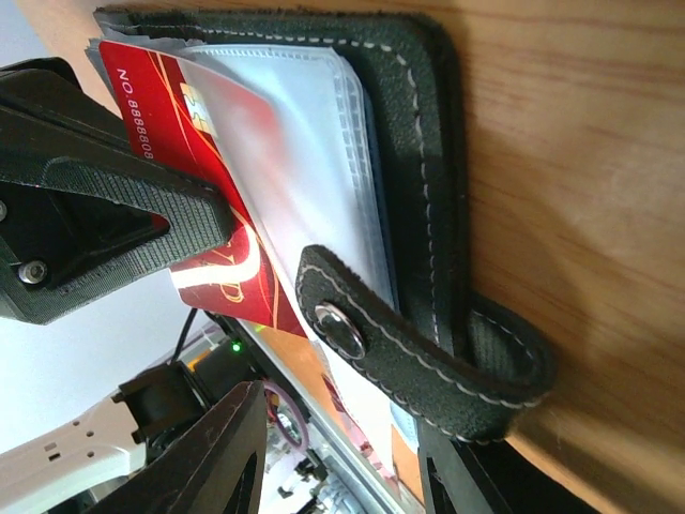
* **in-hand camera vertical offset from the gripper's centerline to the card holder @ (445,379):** 3.4 cm up
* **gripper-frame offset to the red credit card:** 3.3 cm left, 1.0 cm up, 3.9 cm forward
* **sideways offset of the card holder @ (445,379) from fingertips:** 1.3 cm right
